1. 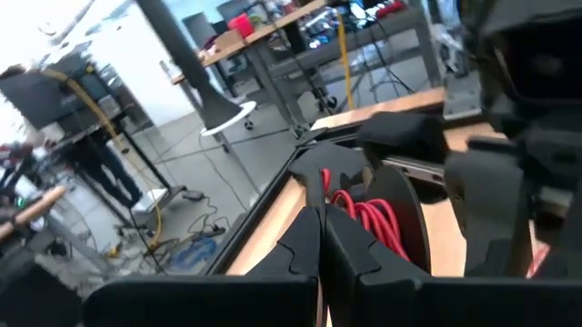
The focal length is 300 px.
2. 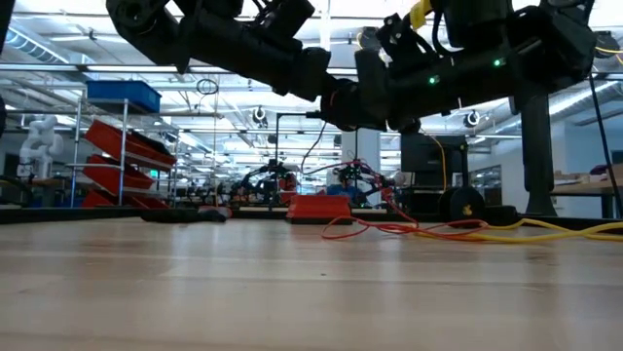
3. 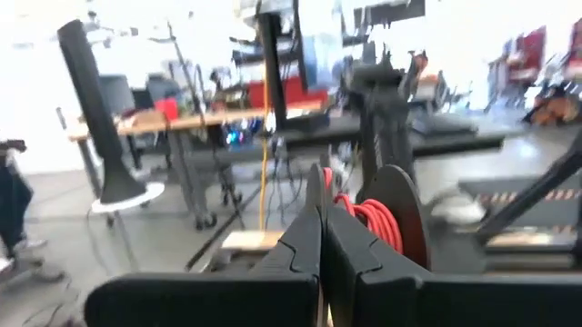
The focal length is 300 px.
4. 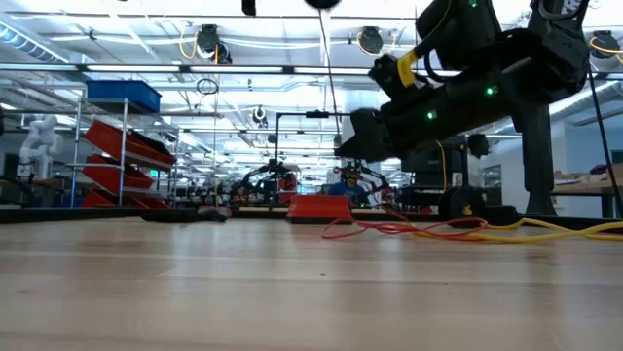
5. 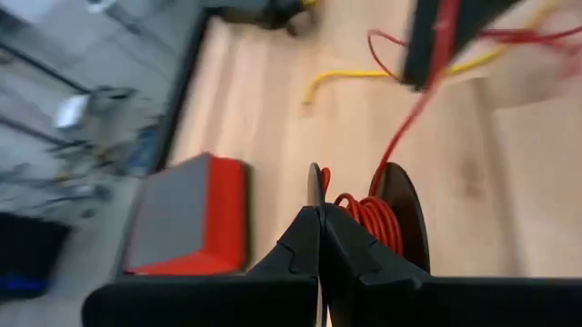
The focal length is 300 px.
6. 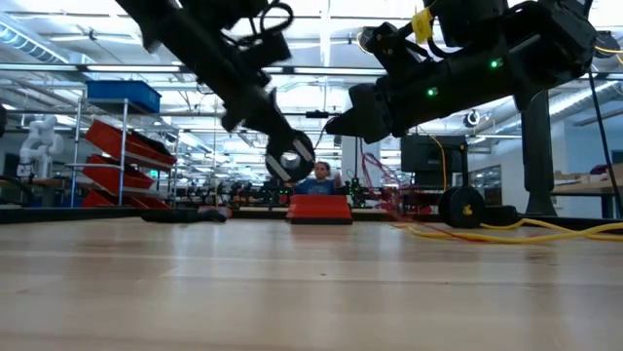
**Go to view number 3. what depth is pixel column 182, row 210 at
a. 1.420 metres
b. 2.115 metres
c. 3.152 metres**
c. 3.152 metres

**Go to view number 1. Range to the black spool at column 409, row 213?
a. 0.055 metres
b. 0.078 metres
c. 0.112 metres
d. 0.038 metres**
c. 0.112 metres

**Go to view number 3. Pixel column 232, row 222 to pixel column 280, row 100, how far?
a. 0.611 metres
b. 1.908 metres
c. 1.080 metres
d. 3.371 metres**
b. 1.908 metres

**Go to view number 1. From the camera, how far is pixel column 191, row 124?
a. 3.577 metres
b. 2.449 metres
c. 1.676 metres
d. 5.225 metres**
d. 5.225 metres

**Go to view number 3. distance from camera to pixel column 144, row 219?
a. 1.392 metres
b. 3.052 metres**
b. 3.052 metres

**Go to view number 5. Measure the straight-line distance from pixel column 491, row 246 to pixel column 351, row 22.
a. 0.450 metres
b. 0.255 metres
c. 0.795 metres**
b. 0.255 metres

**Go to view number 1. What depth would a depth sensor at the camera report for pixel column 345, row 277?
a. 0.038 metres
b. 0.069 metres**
b. 0.069 metres

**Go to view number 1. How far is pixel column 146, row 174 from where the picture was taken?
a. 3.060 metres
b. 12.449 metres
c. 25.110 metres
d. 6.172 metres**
a. 3.060 metres

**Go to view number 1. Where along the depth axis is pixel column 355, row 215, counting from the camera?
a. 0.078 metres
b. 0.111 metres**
b. 0.111 metres

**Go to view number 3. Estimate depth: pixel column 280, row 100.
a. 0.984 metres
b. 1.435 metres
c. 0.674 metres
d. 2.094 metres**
a. 0.984 metres

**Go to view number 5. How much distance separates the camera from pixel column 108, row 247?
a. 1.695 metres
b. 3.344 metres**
a. 1.695 metres

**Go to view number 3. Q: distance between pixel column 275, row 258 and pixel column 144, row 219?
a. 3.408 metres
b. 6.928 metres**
a. 3.408 metres

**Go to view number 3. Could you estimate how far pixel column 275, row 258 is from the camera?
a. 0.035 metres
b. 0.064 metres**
b. 0.064 metres

